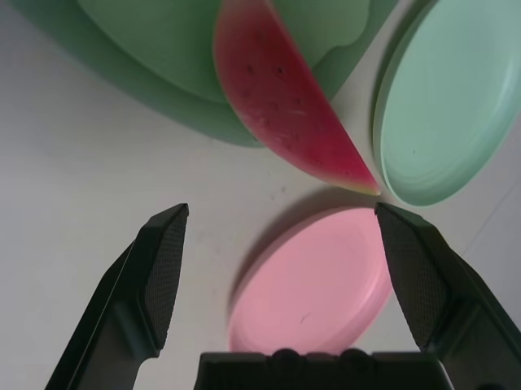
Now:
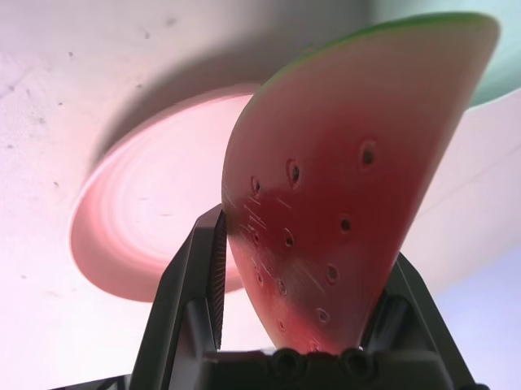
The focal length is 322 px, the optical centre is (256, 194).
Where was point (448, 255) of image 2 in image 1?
hidden
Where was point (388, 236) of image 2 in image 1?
on the gripper
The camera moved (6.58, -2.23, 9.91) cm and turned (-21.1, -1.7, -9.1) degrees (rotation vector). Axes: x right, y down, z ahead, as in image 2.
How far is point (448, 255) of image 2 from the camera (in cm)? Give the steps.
Match in image 1: hidden, so can't triangulate
Depth ≈ 41.9 cm
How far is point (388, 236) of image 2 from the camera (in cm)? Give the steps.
Match in image 1: it moves with the camera, so can't triangulate
Depth ≈ 6.6 cm
